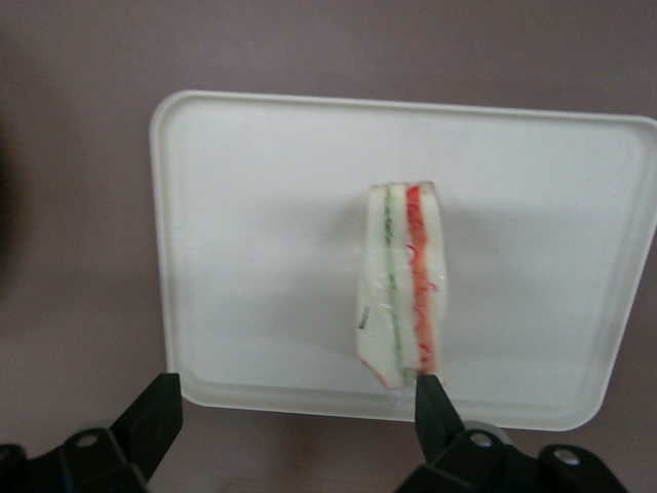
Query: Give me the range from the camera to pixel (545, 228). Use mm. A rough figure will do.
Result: Approximately 308 mm
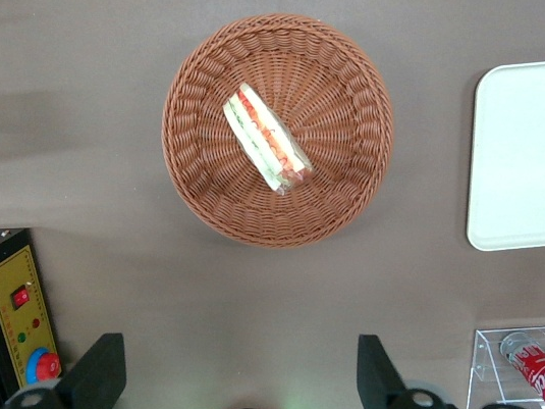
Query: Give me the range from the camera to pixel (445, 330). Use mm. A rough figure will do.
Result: Approximately 648 mm
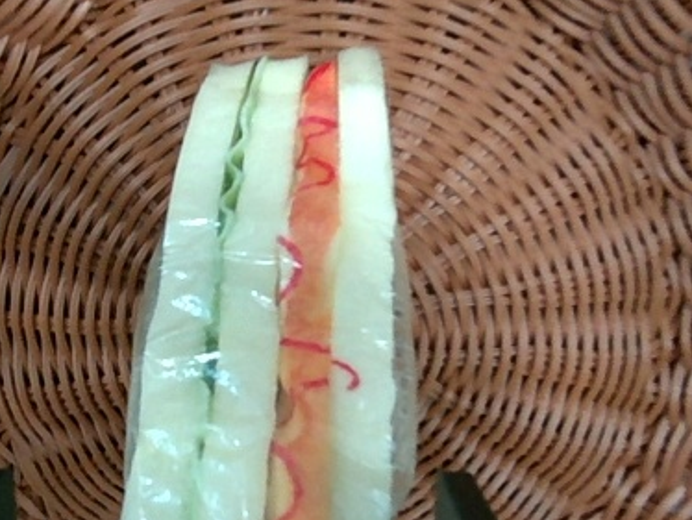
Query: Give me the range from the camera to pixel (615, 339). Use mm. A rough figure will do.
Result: Approximately 222 mm
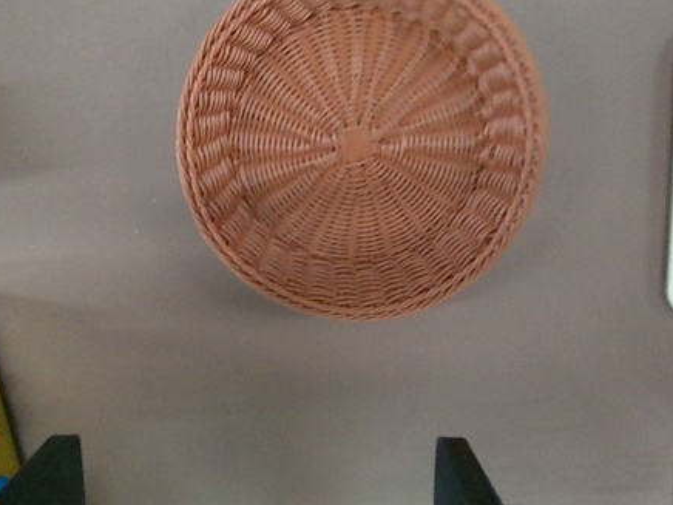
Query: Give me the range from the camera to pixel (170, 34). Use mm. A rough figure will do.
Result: Approximately 503 mm
